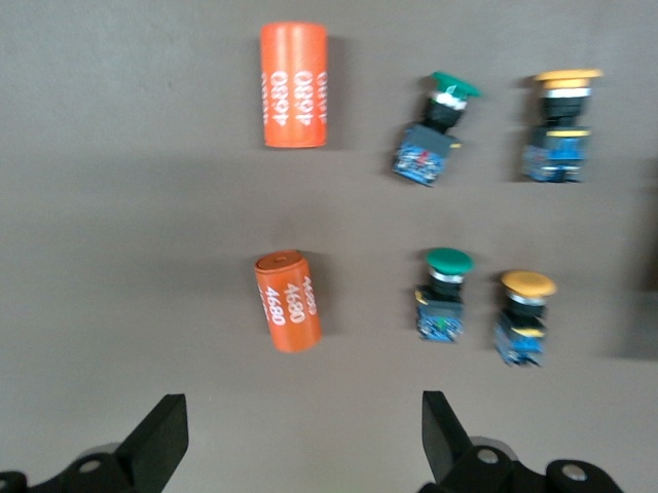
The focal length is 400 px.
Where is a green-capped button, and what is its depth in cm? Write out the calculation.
Location: (448, 261)
Edges: (427, 261), (472, 261)
Apparent span = 472 − 427 = 45 px
Real span ≈ 3.8 cm
Depth = focal length × real span ÷ apparent span = 400 × 3.8 ÷ 45 = 33.8 cm
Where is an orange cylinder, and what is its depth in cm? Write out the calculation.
Location: (293, 46)
Edges: (294, 22), (294, 147)
Apparent span = 147 − 22 = 125 px
Real span ≈ 8.1 cm
Depth = focal length × real span ÷ apparent span = 400 × 8.1 ÷ 125 = 25.9 cm
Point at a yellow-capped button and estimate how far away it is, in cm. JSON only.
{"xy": [526, 282], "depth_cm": 33.4}
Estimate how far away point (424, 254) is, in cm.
35.4
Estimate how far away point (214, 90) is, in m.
0.316
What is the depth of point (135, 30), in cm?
30.4
